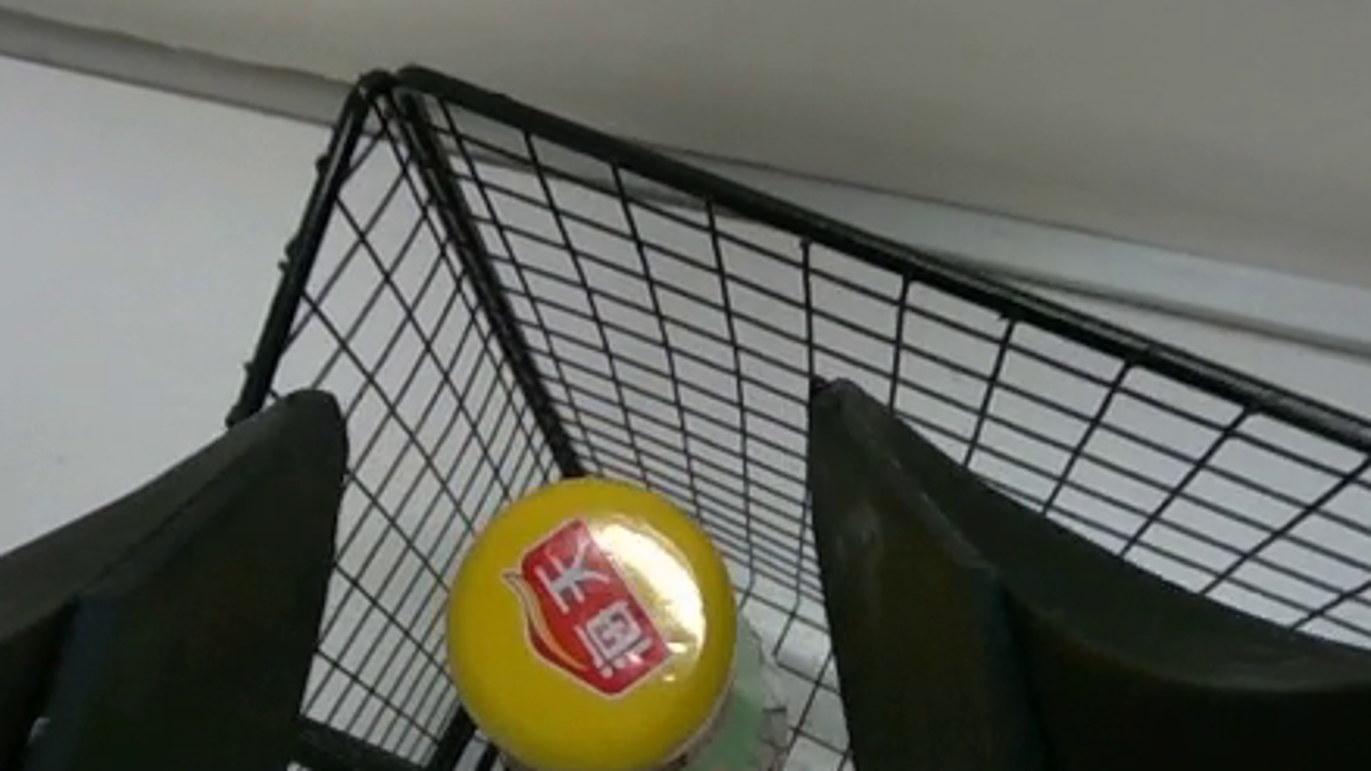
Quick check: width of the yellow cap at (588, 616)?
About 3.2 cm
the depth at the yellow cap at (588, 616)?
About 13.5 cm
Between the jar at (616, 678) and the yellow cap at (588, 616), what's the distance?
About 0.7 cm
